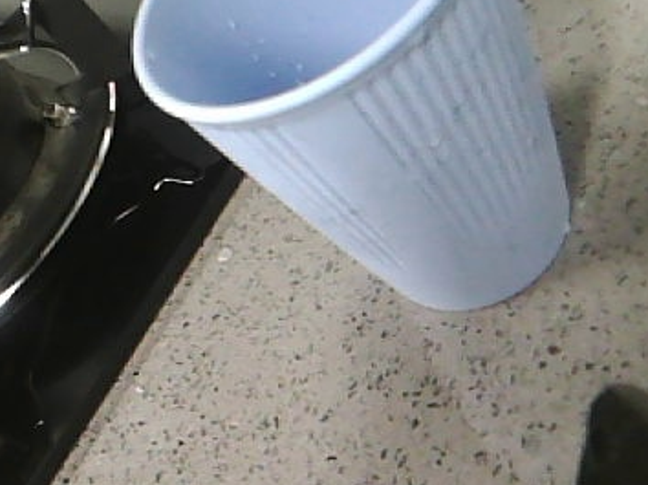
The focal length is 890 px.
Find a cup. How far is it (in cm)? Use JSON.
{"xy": [332, 22], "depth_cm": 22.3}
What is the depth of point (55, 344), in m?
0.32
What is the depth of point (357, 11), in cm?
22.2
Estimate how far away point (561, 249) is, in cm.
24.0
